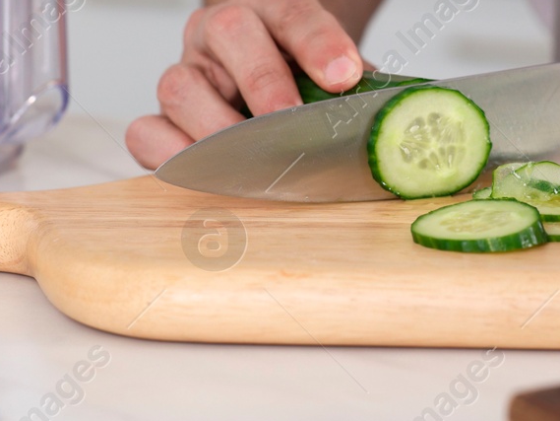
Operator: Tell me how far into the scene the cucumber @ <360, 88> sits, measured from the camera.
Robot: 32.0 inches
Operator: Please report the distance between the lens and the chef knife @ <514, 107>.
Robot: 31.3 inches
